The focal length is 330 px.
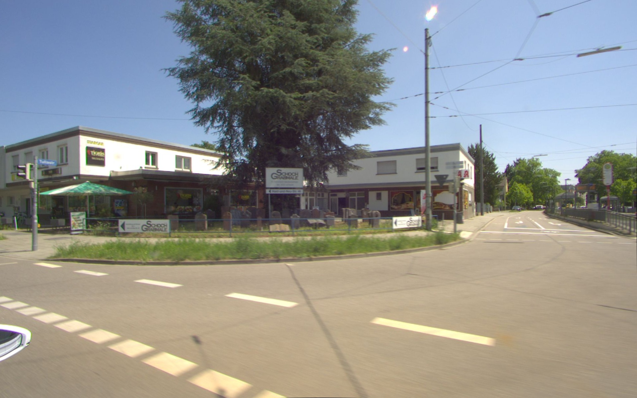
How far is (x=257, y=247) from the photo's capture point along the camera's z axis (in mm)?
10730

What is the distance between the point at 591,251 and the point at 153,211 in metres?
25.8

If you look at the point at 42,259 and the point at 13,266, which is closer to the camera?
the point at 13,266

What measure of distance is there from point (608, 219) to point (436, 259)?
20.8m

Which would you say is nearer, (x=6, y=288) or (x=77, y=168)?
(x=6, y=288)

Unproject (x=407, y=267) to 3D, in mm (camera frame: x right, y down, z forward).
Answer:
(2431, 1646, 8936)

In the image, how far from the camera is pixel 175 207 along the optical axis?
84.9 feet

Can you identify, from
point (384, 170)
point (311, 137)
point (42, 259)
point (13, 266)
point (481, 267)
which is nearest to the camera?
point (481, 267)

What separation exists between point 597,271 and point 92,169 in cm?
2835

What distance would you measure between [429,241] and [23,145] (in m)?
34.2

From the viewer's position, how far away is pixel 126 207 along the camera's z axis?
2550 cm

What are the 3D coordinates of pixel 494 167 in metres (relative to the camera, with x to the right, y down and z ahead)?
(38.11, -7.81, 70.61)

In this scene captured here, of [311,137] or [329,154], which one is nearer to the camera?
[311,137]

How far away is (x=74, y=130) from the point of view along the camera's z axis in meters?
23.5

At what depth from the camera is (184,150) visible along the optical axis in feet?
99.3

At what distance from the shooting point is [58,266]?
9.45 meters

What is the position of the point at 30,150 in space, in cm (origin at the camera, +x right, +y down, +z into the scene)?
(-2449, -448, 2765)

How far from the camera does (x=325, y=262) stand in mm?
10105

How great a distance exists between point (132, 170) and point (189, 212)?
207 inches

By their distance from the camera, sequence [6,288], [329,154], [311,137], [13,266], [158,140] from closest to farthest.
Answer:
[6,288] < [13,266] < [311,137] < [329,154] < [158,140]

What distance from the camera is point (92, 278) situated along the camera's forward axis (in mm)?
7689

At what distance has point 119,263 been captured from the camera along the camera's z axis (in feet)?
32.7

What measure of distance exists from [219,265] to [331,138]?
14221 mm
